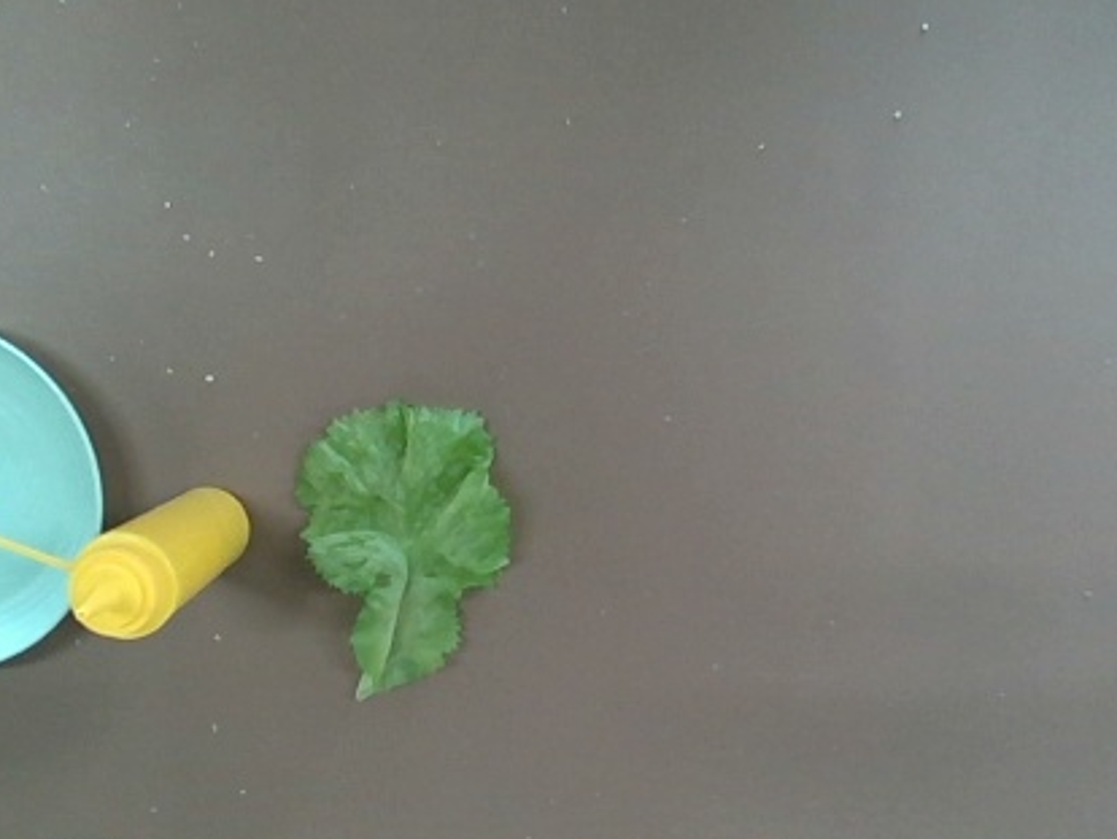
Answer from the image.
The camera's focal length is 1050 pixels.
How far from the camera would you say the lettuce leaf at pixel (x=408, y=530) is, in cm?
57.8 cm, roughly.
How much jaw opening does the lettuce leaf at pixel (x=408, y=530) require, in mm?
My estimate is 110 mm.
